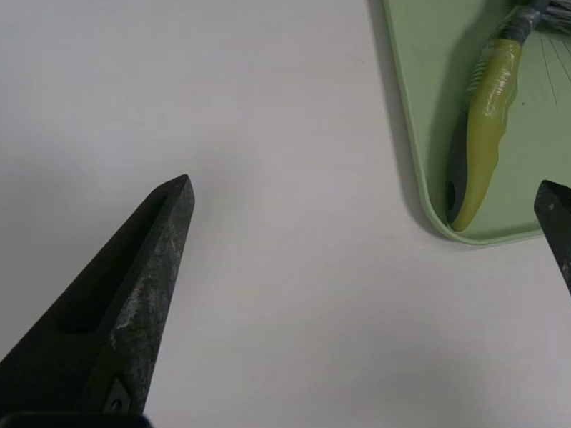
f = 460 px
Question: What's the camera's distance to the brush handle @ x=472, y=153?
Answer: roughly 10 in

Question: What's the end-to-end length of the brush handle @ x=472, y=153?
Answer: roughly 5 in

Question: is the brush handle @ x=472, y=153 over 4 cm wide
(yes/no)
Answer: no

